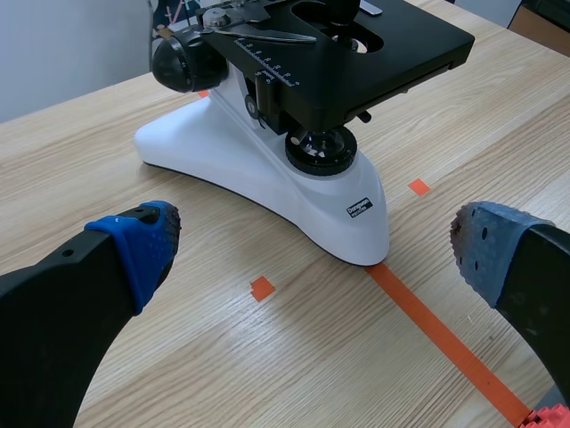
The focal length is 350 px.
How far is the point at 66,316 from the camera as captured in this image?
0.233 ft

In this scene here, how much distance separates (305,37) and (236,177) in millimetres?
155

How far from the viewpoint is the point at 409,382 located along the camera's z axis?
0.27 meters

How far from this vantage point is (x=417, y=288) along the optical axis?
0.32m

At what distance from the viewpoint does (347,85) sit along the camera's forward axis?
196 millimetres

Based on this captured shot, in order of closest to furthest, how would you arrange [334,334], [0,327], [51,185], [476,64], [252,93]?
1. [0,327]
2. [252,93]
3. [334,334]
4. [51,185]
5. [476,64]

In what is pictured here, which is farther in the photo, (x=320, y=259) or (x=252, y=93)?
(x=320, y=259)

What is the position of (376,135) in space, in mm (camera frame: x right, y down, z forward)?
(112, -107, 445)

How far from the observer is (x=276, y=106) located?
0.696ft

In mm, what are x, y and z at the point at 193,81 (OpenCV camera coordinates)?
(-75, -111, 278)

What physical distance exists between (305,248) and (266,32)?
19.3cm

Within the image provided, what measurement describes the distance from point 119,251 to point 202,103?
0.32m

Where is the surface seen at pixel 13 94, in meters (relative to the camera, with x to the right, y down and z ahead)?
(-0.840, -0.384, 1.062)

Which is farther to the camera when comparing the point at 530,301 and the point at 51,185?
the point at 51,185

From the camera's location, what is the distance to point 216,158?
34.2cm

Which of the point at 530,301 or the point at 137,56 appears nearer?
the point at 530,301

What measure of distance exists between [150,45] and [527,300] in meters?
1.40

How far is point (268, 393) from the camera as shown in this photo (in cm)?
26.7

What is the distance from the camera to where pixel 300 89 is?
19.4 centimetres

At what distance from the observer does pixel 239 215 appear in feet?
1.20

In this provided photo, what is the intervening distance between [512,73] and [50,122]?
670 mm

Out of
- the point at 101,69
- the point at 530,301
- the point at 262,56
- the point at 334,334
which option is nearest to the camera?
the point at 530,301

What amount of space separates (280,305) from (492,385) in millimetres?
181
